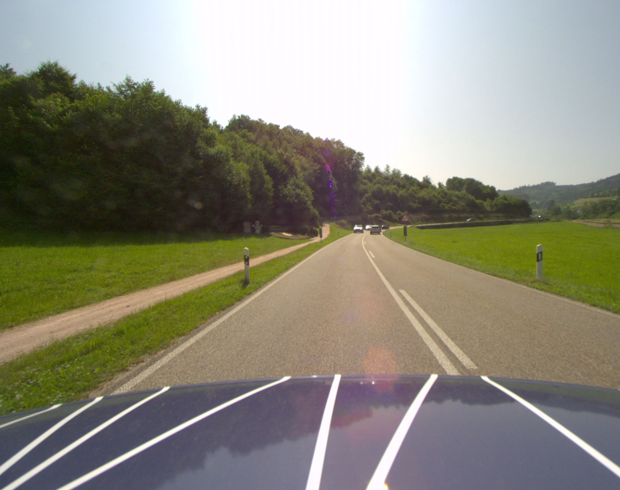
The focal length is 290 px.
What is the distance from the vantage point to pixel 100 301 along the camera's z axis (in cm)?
778

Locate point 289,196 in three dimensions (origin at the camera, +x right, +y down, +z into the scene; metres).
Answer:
(-3.10, -7.89, 46.34)

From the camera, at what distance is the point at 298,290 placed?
8.14m

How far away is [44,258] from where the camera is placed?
15168 mm

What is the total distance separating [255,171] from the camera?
43.3 metres

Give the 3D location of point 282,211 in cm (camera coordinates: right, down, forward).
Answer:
(-419, -553, 4646)

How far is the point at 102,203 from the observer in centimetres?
2486

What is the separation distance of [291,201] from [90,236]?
2636cm

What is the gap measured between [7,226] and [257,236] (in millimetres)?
20951

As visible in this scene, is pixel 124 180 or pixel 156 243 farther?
pixel 124 180

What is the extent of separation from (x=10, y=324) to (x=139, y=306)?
2.04 m

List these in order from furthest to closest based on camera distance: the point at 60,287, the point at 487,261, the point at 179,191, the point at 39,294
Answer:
the point at 179,191 → the point at 487,261 → the point at 60,287 → the point at 39,294

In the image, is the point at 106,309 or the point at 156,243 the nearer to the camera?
the point at 106,309

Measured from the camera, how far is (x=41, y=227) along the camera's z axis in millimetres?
24060

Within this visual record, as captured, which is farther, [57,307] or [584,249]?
[584,249]

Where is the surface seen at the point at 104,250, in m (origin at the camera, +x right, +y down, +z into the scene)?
(-12.38, 0.32, 18.86)

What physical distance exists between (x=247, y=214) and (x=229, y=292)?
31.3m

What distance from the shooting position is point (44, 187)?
25450mm

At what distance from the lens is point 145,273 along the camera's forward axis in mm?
11085

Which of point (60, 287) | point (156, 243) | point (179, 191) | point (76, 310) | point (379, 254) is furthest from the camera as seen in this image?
point (179, 191)

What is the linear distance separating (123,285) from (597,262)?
63.5ft

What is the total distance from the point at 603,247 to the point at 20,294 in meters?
29.9

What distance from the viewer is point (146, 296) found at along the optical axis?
846 centimetres
